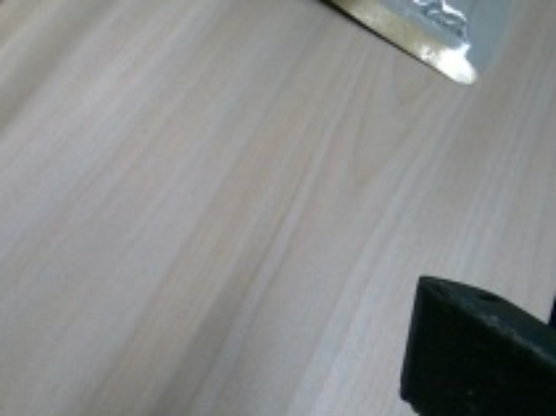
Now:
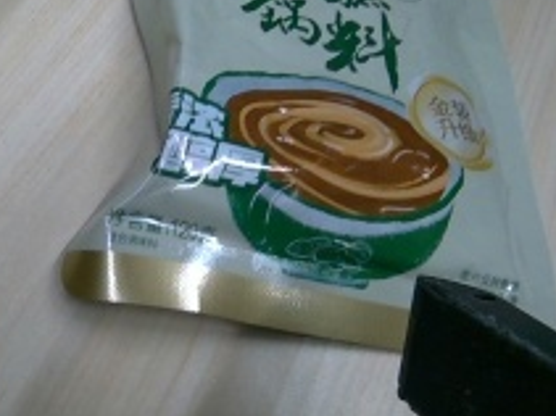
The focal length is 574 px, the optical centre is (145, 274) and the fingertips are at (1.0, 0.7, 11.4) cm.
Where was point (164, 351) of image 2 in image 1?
[193, 358]
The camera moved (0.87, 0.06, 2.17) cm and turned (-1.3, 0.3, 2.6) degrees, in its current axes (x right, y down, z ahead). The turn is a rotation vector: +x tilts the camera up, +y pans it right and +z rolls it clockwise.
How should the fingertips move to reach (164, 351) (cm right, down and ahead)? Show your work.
Match in image 1: (193, 358)
Lens distortion: small
Corrected for the turn = (193, 358) rotated by (1.3, -0.3, -2.6) degrees = (193, 343)
Disparity in x = 193 - 164 = 29 px
Pixels from centre = 193 - 145 = 48 px
Depth = (focal length * move right - pixels from centre * move ahead) / disparity = (574 * 0.87 - 48 * 2.17) / 29 = (499.38 - 104.16) / 29 = 395.22 / 29 = 13.6 cm
Right of the camera = (x - centre x) * depth / focal length = (164 - 145) * 13.6 / 574 = 0.5 cm
Down from the camera = (y - centre y) * depth / focal length = (351 - 274) * 13.6 / 574 = 1.8 cm
From the fingertips = (right, down, depth) - fingertips = (0.5, 1.8, 13.6) - (1.0, 0.7, 11.4) = (-0.5, 1.1, 2.2) cm
If I closed now, would that point be between the fingertips? no
